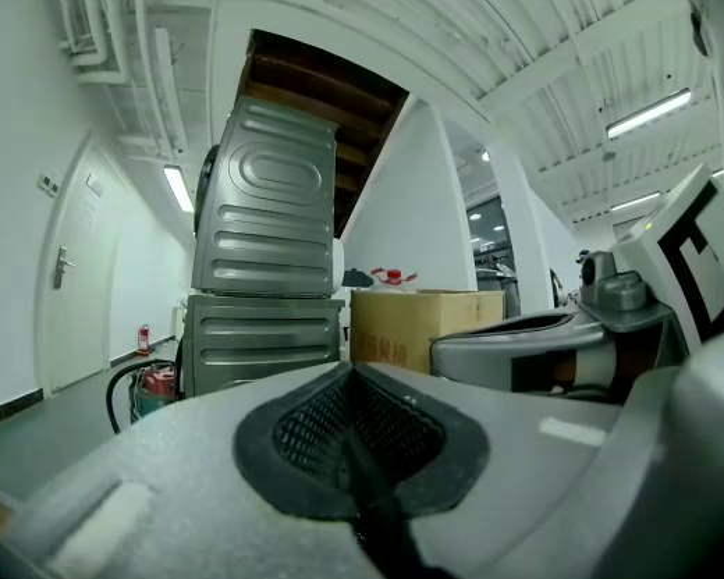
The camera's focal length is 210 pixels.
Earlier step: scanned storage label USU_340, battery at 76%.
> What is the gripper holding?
Nothing
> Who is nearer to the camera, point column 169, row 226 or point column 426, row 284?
point column 426, row 284
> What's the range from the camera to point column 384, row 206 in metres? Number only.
1.70
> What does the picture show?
A wide-angle view of a white-walled indoor space with two stacked grey metal appliances, a cardboard box and grey machinery, with a grey gripper in the foreground.
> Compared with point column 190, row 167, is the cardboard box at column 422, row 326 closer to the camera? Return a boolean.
True
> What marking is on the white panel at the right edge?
It has a thick black angular marking.
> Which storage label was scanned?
USU_340
